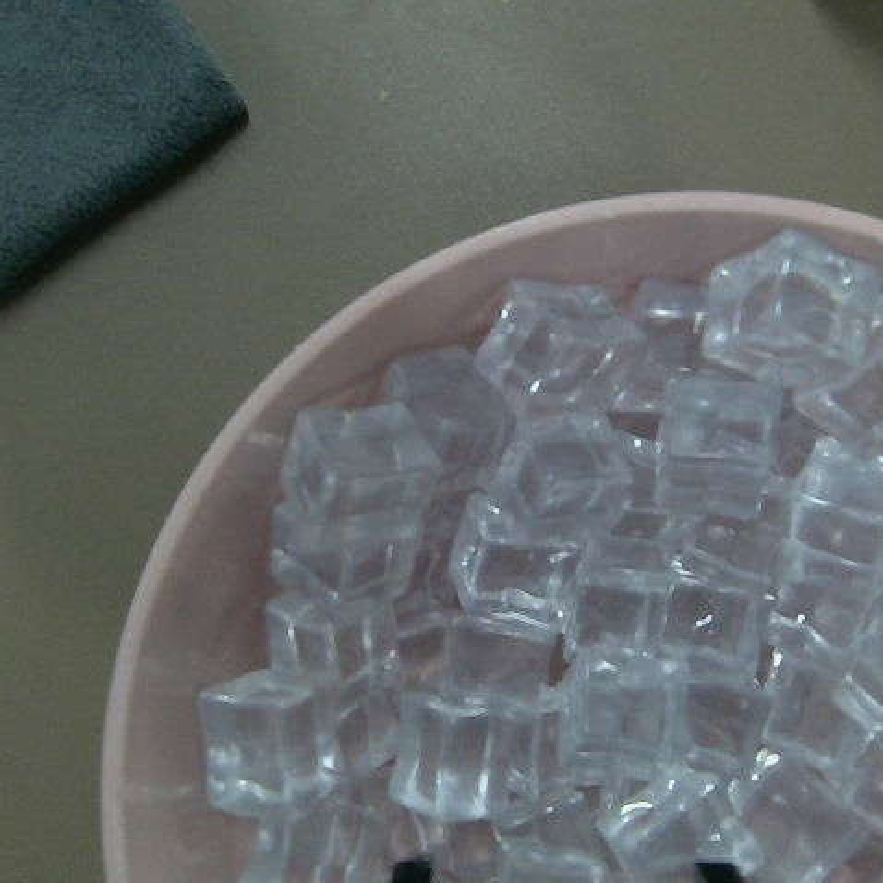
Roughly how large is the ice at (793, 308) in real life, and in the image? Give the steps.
Physical span ~ 2.9 cm
Edge pixels: (709, 288), (869, 327)
Span in the image = sqrt((869 - 709)**2 + (327 - 288)**2) = 165 px
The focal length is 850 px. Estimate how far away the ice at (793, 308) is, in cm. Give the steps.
Depth = focal length * physical span / span in the image = 850 * 2.9 / 165 = 14.9 cm
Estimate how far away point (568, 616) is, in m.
0.19
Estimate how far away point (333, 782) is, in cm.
17.4
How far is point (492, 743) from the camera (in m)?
0.19
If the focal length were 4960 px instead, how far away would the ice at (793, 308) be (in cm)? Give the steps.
Depth = focal length * physical span / span in the image = 4960 * 2.9 / 165 = 87.2 cm
